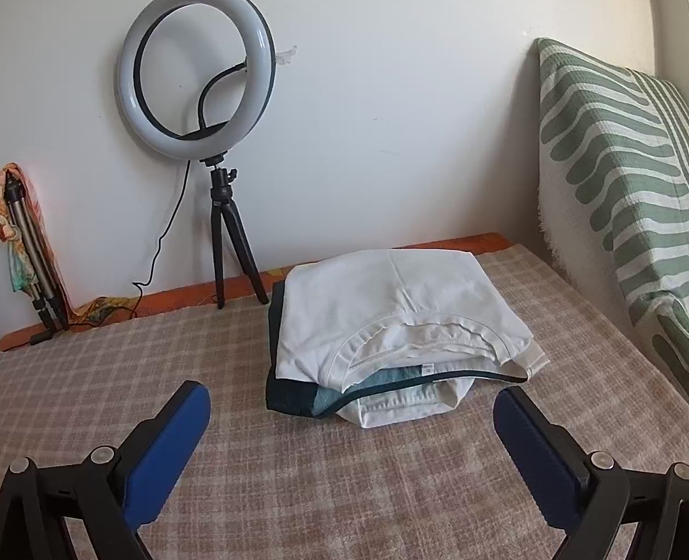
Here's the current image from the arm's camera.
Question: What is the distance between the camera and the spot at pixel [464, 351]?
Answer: ~31.7cm

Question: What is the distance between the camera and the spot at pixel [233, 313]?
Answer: ~47.8cm

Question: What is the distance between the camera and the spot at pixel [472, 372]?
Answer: ~32.2cm

